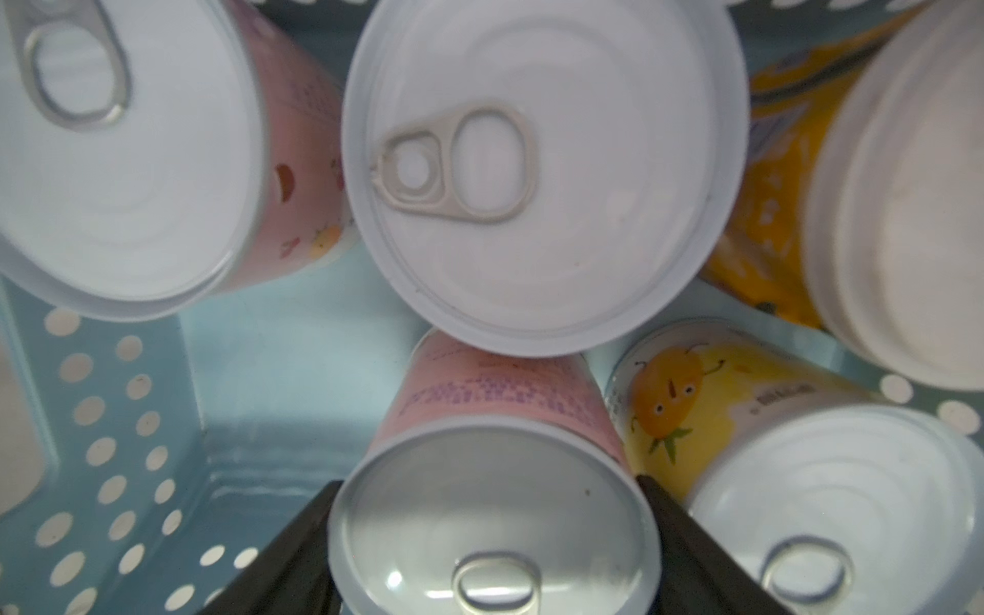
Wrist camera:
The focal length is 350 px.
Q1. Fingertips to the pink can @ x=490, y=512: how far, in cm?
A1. 2.6

